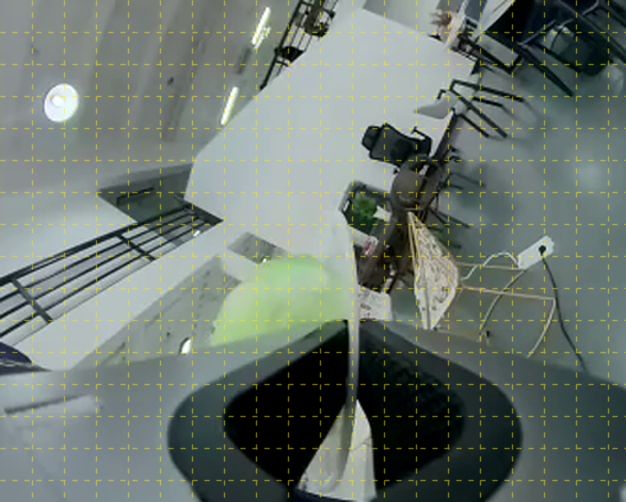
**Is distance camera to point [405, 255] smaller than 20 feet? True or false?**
True.

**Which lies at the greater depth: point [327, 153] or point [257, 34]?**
The more distant is point [257, 34].

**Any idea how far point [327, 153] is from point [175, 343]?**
That's roughly 11.6 feet.

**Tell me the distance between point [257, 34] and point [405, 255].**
My estimate is 24.4 feet.

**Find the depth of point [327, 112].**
12.8 feet.

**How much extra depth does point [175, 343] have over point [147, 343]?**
By about 2.3 feet.

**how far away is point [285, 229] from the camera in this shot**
The camera is 15.6 feet from point [285, 229].

